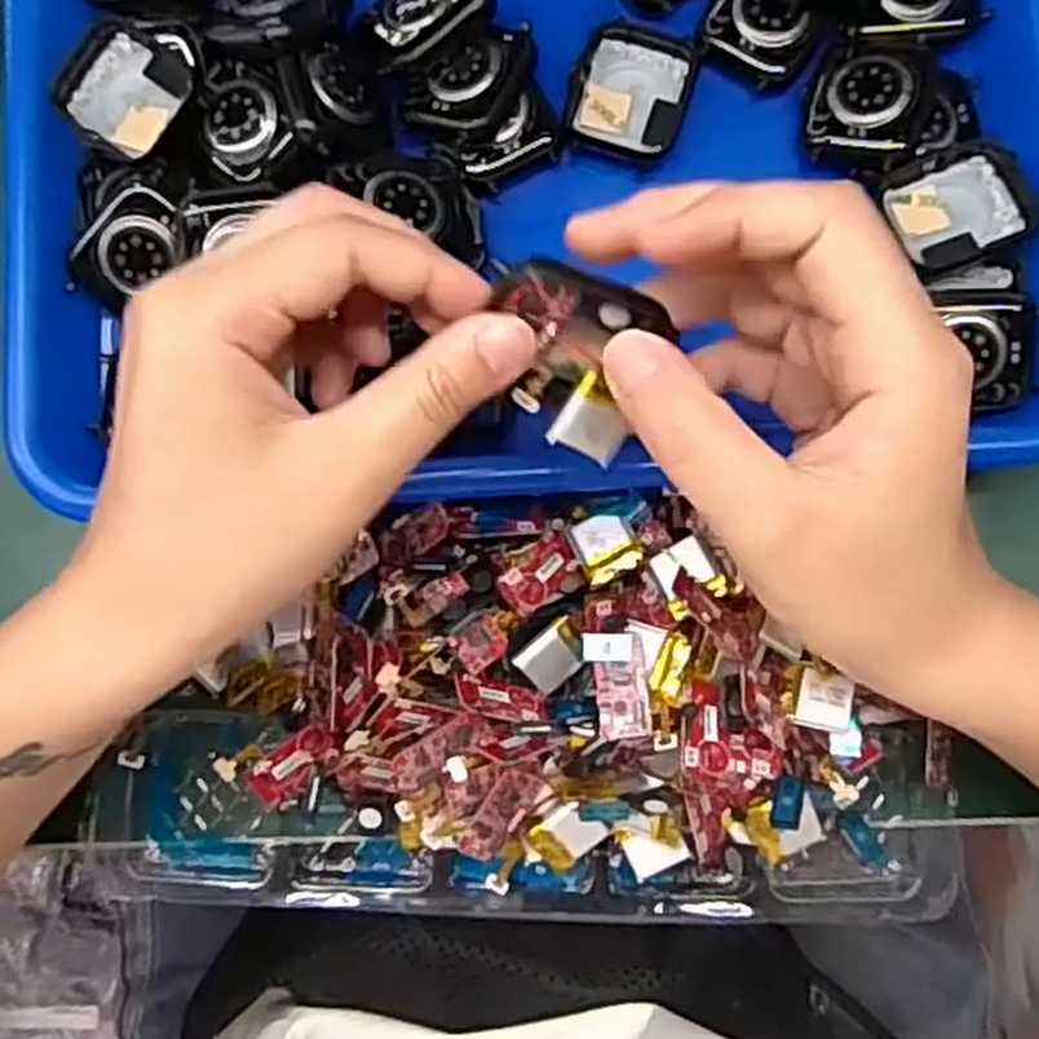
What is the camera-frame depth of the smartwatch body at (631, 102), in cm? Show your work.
Opposite edges: (647, 27), (609, 157)
Actual size across the view ~ 4.4 cm
Size in the image = sqrt((647 - 609)**2 + (157 - 27)**2) = 135 px
Focal length ~ 1030 px
Depth = focal length * actual size / size in the image = 1030 * 4.4 / 135 = 33.6 cm
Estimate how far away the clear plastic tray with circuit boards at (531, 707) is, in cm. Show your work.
Opposite edges: (93, 778), (974, 806)
Actual size across the view ~ 26.5 cm
Size in the image = sqrt((974 - 93)**2 + (806 - 778)**2) = 881 px
Depth = focal length * actual size / size in the image = 1030 * 26.5 / 881 = 31.0 cm
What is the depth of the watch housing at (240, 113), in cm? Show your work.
Opposite edges: (241, 59), (241, 184)
Actual size across the view ~ 3.8 cm
Size in the image = 184 - 59 = 125 px
Depth = focal length * actual size / size in the image = 1030 * 3.8 / 125 = 31.3 cm
